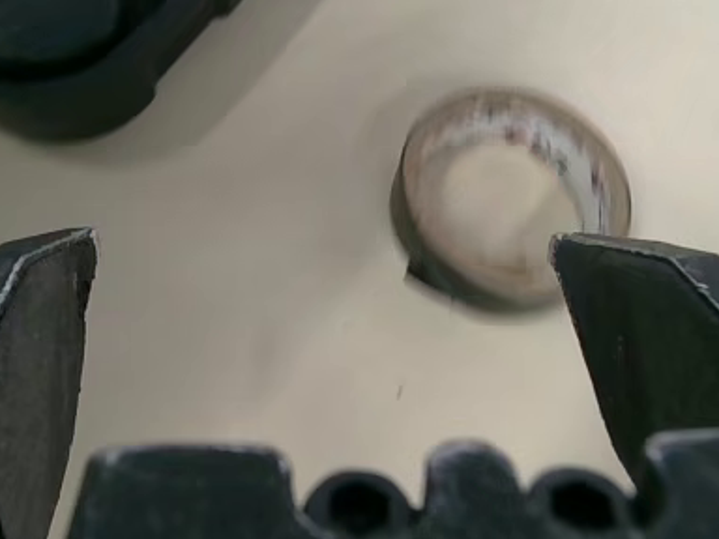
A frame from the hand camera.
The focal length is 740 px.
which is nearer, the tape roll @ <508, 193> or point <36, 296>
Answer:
point <36, 296>
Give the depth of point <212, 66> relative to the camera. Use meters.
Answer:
0.193m
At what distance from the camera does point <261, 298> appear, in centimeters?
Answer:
17.3cm
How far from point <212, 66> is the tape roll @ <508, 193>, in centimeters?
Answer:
8.3cm
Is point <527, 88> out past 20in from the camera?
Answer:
no
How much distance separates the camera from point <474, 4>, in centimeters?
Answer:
20.5cm
